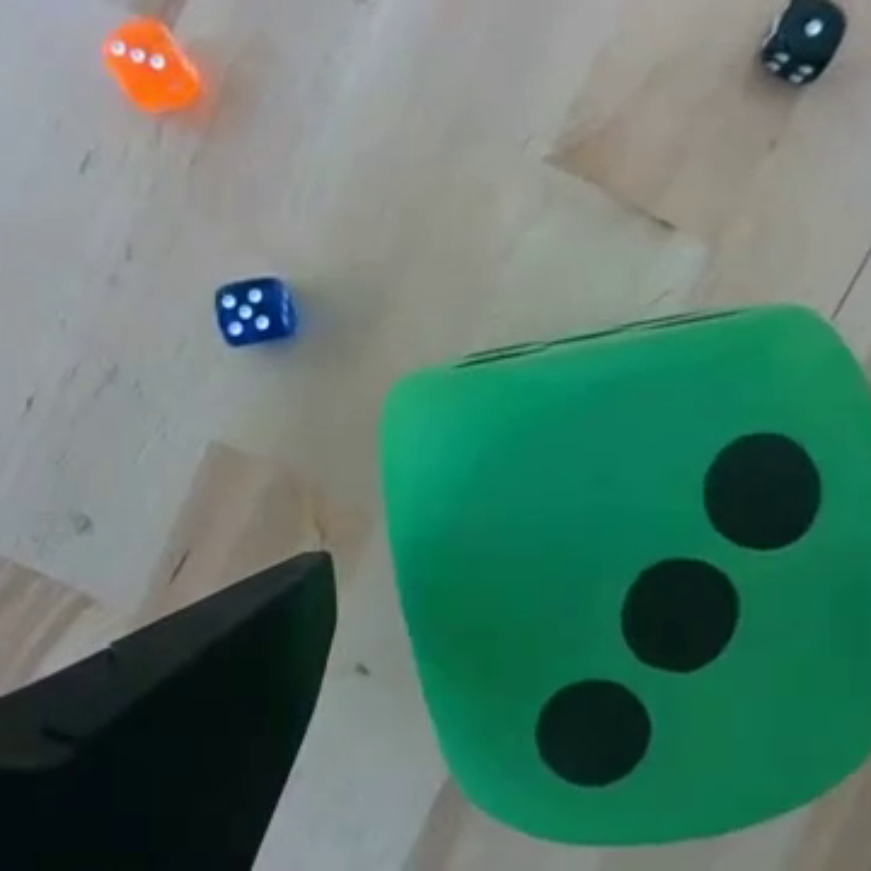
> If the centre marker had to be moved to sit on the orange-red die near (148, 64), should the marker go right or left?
left
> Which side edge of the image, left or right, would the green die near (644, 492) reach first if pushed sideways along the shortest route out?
right
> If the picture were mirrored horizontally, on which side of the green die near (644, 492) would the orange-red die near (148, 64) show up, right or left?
right
